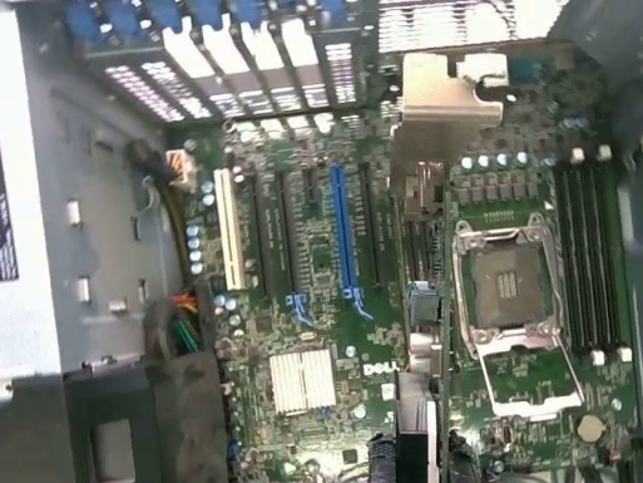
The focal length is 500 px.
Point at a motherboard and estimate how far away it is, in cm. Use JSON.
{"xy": [313, 260], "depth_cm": 36.4}
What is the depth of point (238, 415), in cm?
36.5
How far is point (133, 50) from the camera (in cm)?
25.3
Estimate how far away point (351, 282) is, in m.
0.357
